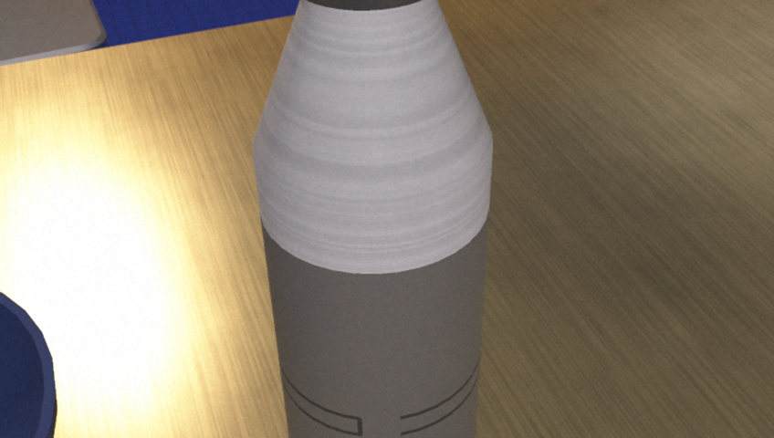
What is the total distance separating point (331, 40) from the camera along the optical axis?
0.17 metres

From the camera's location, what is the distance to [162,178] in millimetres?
385

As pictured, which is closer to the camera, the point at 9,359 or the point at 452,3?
the point at 9,359

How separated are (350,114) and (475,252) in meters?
0.05

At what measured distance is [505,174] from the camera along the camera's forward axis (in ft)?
1.26

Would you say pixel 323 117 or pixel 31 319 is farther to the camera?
pixel 31 319

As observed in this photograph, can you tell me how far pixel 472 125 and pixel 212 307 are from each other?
0.541 feet

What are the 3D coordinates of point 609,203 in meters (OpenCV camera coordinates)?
(0.088, -0.006, 0.366)

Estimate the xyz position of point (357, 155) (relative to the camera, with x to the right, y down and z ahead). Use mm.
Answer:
(-6, -12, 175)

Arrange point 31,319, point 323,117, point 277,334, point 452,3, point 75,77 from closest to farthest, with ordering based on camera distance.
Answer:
point 323,117, point 277,334, point 31,319, point 75,77, point 452,3

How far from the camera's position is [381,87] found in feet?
0.56

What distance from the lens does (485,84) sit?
442 mm

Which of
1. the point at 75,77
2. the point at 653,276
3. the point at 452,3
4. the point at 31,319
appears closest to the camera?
the point at 31,319

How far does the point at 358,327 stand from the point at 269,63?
289mm

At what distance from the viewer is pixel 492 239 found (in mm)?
349

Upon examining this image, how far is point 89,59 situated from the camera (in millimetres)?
470

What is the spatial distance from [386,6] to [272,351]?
6.57 inches

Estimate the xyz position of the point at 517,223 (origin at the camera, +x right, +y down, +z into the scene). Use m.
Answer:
(0.050, 0.002, 0.357)

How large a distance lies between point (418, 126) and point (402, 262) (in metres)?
0.03

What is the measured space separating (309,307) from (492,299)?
0.443 feet

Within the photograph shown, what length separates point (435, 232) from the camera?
0.609 feet

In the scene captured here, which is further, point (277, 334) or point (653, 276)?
point (653, 276)

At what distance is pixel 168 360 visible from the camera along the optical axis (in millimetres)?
303
